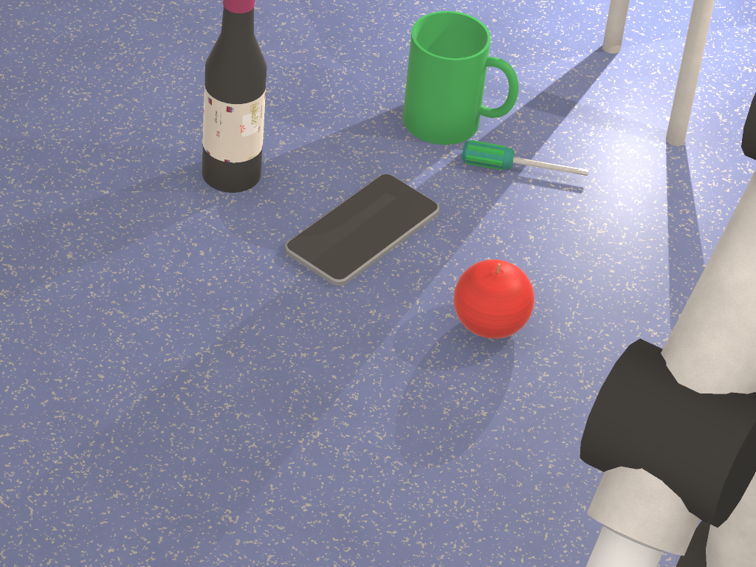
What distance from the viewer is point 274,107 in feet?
8.347

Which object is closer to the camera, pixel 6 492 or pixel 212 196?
pixel 6 492

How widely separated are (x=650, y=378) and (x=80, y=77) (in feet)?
3.867

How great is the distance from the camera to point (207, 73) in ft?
7.737

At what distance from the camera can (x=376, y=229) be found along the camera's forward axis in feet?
7.897

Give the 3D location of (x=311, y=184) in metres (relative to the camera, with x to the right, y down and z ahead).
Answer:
(-0.068, -0.100, 2.461)

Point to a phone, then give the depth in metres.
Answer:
(362, 229), 2.405 metres

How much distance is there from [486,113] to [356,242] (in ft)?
0.752

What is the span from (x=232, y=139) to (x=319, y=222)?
0.118m

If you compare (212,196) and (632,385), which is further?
(212,196)

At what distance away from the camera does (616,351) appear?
7.612 ft

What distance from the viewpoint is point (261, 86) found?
2368 mm

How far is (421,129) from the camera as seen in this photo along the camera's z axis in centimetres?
251.5

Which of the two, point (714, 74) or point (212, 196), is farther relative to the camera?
point (714, 74)

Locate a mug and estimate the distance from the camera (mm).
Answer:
(450,78), 2460 mm

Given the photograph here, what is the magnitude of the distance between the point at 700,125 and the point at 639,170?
0.106 m

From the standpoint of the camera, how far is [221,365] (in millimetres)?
2268

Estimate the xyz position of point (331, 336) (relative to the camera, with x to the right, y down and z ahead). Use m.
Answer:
(-0.044, 0.050, 2.306)

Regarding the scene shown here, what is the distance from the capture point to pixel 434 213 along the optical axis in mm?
2432
